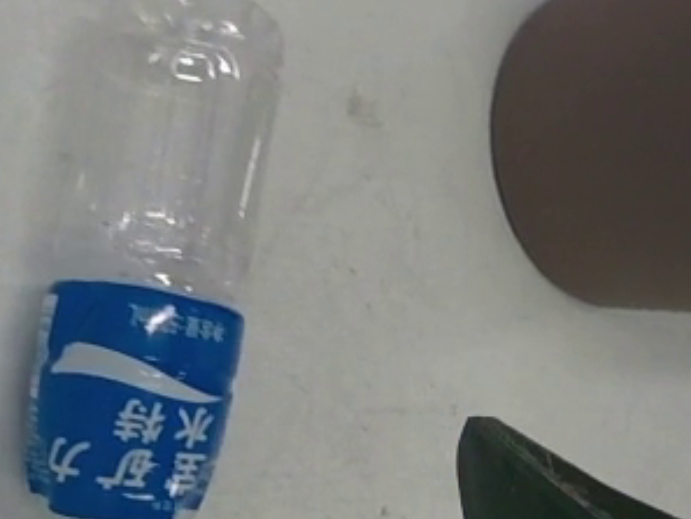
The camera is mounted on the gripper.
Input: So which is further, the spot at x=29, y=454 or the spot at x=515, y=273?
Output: The spot at x=515, y=273.
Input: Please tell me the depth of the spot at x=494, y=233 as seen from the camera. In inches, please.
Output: 16.9 inches.
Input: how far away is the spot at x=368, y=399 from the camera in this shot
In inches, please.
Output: 15.0 inches.
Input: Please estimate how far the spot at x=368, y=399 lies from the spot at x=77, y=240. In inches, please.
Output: 5.5 inches.
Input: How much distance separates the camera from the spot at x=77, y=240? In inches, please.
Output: 12.2 inches.
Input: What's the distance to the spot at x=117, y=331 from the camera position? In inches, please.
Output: 10.1 inches.
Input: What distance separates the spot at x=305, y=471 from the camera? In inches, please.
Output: 14.2 inches.
